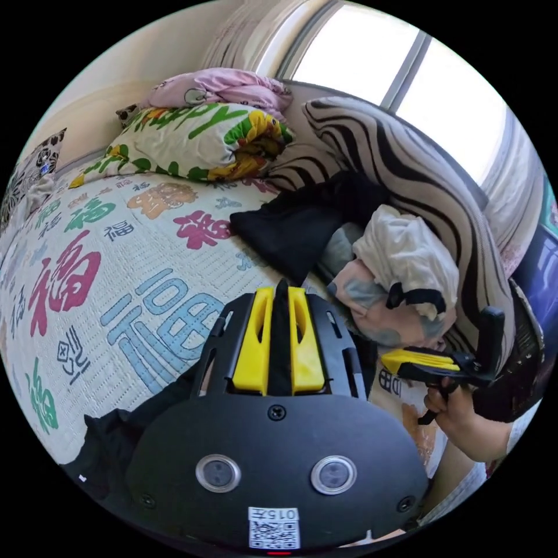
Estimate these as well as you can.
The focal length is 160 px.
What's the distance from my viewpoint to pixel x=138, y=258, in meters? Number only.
0.193
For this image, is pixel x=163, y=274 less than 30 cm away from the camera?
yes
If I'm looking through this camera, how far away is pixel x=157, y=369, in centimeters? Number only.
12.7
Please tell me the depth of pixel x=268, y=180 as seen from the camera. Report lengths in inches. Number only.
21.5
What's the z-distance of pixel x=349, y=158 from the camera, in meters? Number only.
0.339
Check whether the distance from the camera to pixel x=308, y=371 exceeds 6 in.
no
